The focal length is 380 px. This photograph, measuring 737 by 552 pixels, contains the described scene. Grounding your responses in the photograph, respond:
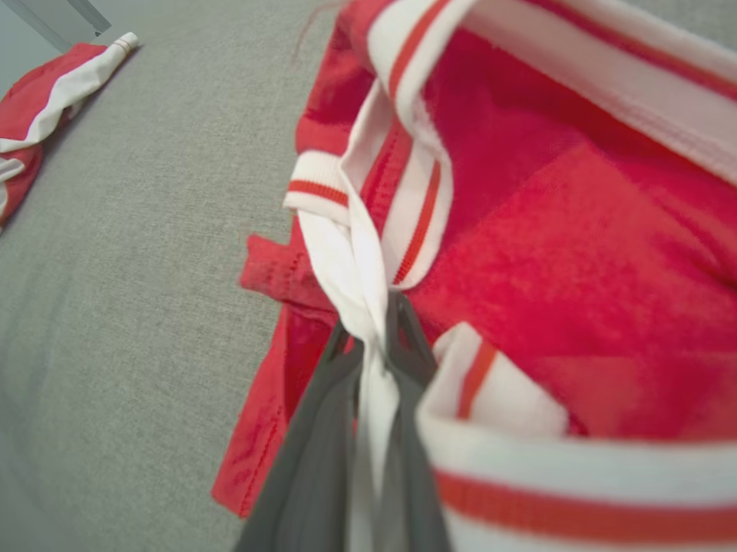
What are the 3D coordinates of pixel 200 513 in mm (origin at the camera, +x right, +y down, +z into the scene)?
(-61, 87, 135)

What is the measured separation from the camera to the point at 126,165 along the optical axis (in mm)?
249

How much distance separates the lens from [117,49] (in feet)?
1.07

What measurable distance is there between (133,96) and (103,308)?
188mm

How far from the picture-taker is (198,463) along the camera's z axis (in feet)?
0.47

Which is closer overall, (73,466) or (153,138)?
(73,466)

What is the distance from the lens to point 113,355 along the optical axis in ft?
0.61

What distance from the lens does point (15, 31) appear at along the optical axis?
70.3cm

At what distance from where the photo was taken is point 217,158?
209 mm

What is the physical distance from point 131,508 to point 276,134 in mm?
184

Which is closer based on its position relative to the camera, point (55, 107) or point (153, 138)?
point (153, 138)

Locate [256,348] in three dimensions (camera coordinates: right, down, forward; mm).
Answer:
(-45, 29, 151)

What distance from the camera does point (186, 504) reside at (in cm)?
14.0

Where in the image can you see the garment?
(586, 252)

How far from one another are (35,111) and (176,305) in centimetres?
28.2

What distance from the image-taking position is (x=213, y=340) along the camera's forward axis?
0.16m

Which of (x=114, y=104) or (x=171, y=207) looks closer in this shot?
(x=171, y=207)

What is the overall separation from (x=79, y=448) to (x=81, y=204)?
16.6 centimetres
